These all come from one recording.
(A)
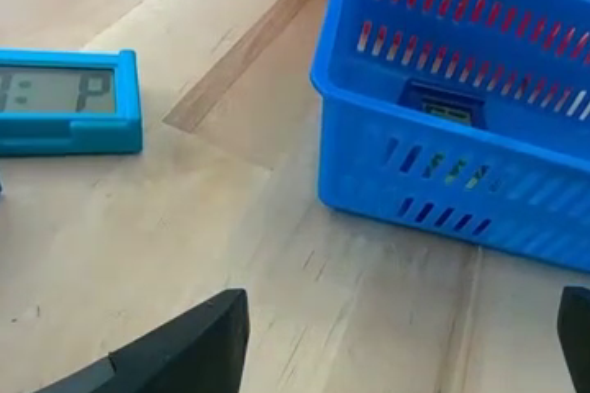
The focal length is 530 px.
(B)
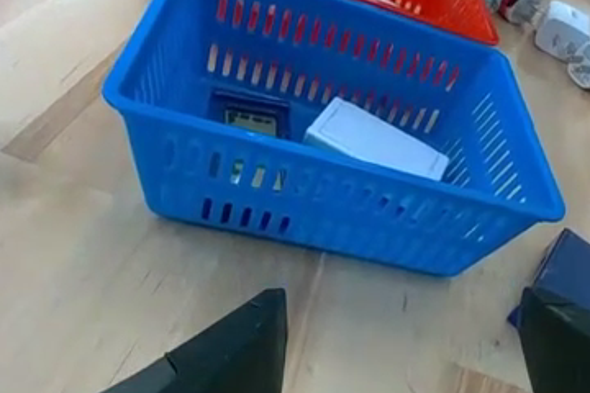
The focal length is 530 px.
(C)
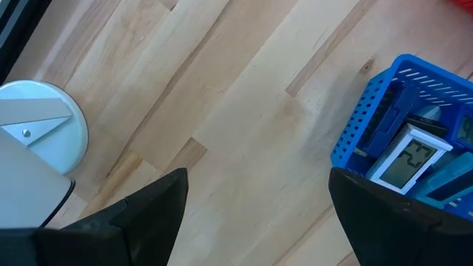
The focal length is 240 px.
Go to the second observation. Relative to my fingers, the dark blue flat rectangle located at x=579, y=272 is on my right.
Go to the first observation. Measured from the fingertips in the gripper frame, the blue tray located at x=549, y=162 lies 0.042 m right, 0.020 m up and 0.045 m forward.
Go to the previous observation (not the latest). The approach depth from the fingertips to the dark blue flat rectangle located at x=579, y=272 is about 0.109 m.
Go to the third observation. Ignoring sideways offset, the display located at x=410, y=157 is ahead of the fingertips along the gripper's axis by 0.093 m.
